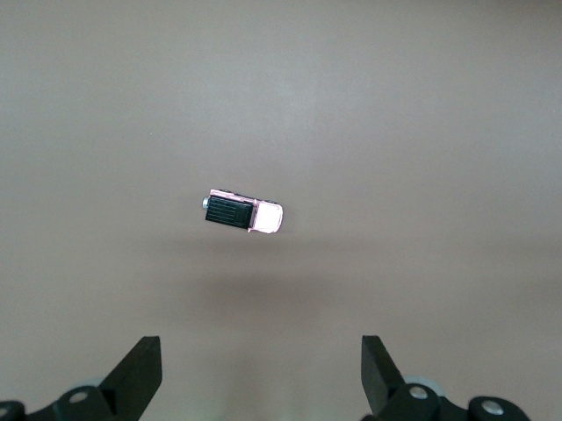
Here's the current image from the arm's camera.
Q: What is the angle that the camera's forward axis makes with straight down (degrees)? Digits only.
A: 9
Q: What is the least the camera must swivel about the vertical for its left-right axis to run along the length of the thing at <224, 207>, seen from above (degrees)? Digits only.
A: 15
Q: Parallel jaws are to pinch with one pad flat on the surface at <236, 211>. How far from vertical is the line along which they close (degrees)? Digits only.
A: 2
